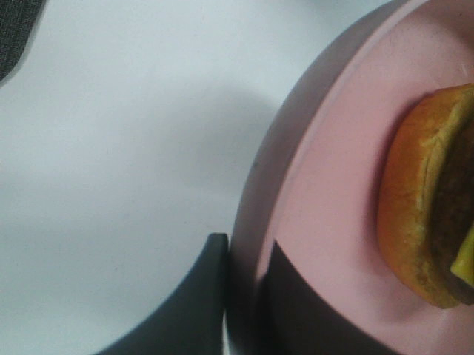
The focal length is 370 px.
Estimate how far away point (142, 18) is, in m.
0.238
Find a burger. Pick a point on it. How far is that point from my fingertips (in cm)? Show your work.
Where the fingertips would meet: pixel (237, 259), depth: about 12.0 cm
Burger: pixel (422, 215), depth: about 14.4 cm
Forward = object depth - fingertip depth = 14.4 - 12.0 = 2.4 cm
Right of the fingertips: about 7.2 cm
Down from the fingertips: about -1.1 cm
Distance = sqrt(forward^2 + right^2 + down^2) = sqrt(2.4^2 + 7.2^2 + (-1.1)^2) = 7.7 cm
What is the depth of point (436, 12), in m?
0.139
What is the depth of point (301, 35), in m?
0.319
